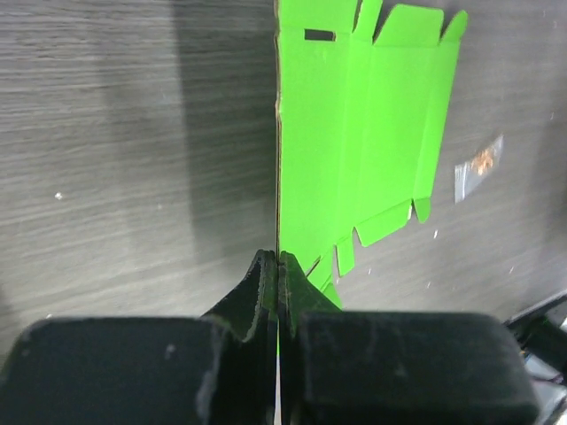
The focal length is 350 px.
| camera-to-point [151, 118] distance | 17.9 centimeters |
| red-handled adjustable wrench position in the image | Not visible |
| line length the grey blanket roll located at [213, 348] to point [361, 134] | No grey blanket roll visible |
| camera-to-paper box located at [354, 124] distance | 21.9 centimeters |
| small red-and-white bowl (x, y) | Small red-and-white bowl not found |
